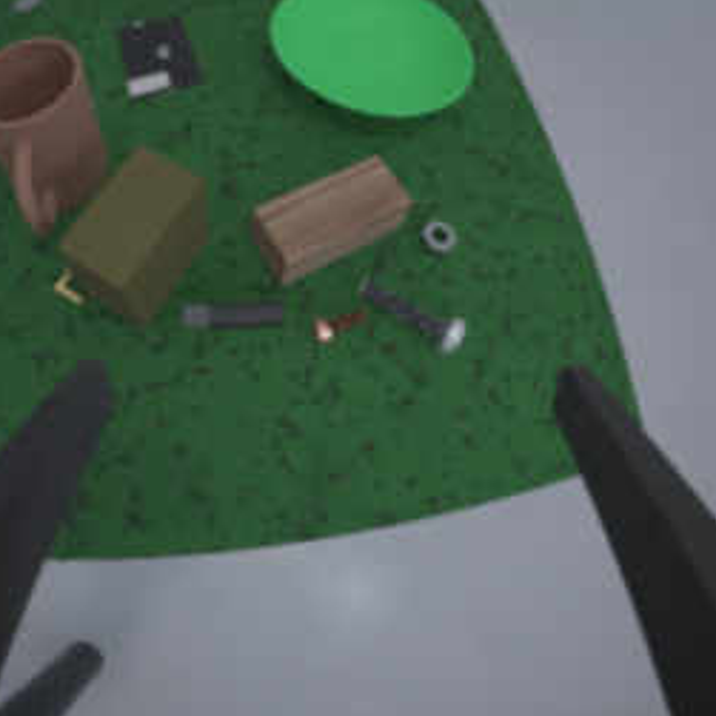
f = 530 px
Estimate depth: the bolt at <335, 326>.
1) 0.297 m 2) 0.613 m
1)
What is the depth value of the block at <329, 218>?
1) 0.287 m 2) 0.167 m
1)
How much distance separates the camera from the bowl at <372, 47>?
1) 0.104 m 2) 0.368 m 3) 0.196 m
2)
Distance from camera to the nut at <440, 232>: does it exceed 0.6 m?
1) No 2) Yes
1)
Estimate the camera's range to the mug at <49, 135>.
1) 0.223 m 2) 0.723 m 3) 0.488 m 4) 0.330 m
1)
